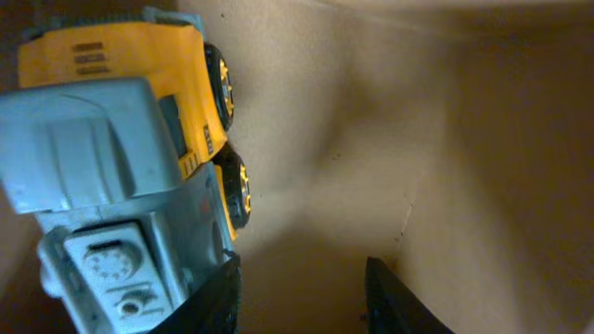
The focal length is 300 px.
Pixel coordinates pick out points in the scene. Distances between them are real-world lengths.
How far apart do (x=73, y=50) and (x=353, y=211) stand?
0.441ft

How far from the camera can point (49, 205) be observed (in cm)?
6.9

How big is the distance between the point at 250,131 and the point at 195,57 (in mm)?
53

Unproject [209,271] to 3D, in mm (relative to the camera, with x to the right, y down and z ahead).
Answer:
(-26, 32, 92)

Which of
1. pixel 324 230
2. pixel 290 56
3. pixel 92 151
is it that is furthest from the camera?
pixel 324 230

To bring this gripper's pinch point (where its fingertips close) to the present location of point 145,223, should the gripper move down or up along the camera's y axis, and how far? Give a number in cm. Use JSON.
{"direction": "up", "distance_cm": 2.1}

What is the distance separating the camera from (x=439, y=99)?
5.80 inches

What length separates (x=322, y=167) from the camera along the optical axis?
152 mm

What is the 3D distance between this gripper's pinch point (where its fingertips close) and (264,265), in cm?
7.6

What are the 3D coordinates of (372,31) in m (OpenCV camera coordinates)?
(0.035, -0.060, 0.134)

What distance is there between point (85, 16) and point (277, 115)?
8.6 centimetres

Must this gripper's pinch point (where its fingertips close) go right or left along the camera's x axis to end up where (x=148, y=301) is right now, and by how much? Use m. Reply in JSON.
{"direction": "left", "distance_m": 0.040}

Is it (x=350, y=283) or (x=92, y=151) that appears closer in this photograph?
(x=92, y=151)

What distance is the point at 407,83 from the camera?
14.3 centimetres

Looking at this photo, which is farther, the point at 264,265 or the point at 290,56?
the point at 264,265

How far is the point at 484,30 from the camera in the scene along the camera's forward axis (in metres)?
0.136

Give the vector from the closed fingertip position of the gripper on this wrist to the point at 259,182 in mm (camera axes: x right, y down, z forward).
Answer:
(-17, -27, 55)

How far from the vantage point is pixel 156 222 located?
2.95 inches

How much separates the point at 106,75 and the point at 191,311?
0.194 ft

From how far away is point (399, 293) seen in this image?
70 millimetres

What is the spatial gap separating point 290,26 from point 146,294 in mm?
113

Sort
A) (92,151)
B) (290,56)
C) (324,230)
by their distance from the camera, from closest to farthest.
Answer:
(92,151) < (290,56) < (324,230)

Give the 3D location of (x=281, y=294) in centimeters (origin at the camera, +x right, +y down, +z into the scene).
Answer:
(-0.7, 7.5, 17.4)

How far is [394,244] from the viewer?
17.2 centimetres

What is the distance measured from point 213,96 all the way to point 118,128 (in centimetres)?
3.8

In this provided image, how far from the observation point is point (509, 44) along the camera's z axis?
13.8cm

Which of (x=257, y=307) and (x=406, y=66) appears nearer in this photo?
(x=406, y=66)
